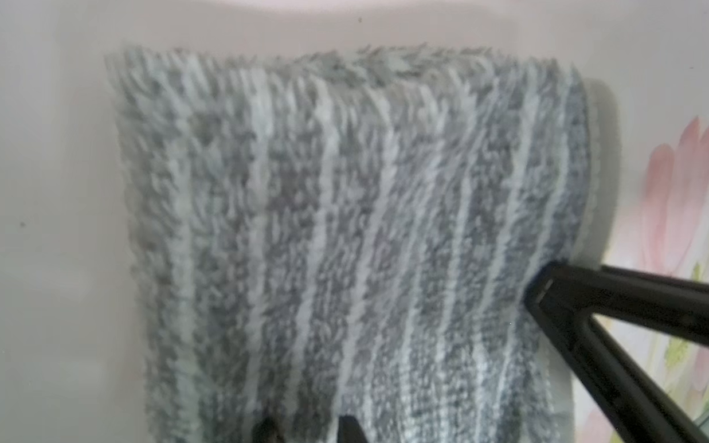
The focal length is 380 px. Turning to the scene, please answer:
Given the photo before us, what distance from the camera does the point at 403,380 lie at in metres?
0.118

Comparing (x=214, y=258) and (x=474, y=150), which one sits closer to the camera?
(x=214, y=258)

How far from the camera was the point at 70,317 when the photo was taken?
0.073 m

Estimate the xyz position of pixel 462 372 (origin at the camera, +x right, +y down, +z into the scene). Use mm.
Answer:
(35, 47, 132)

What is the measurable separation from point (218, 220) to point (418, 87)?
0.051 meters

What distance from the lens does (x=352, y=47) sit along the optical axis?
3.78 inches

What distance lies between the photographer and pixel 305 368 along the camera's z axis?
95 mm

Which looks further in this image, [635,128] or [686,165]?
[686,165]

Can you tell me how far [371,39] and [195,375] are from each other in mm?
86

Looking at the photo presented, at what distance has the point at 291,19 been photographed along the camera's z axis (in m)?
0.086

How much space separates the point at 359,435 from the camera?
0.285ft

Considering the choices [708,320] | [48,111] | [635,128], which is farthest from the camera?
[635,128]

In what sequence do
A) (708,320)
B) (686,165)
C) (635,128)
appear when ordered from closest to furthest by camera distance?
(708,320) < (635,128) < (686,165)

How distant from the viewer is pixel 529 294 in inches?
5.37

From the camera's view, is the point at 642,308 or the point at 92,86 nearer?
the point at 92,86

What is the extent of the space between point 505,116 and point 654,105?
0.145m

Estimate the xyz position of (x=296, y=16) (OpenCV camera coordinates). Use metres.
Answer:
(-0.014, -0.044, 0.087)

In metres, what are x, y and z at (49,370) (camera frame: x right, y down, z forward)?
(-0.063, 0.029, 0.073)

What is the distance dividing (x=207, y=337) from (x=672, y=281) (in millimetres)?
129

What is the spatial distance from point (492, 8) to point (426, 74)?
0.047 meters

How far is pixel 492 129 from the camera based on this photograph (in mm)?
103

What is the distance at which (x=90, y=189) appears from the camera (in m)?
0.071

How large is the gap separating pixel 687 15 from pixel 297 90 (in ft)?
0.700
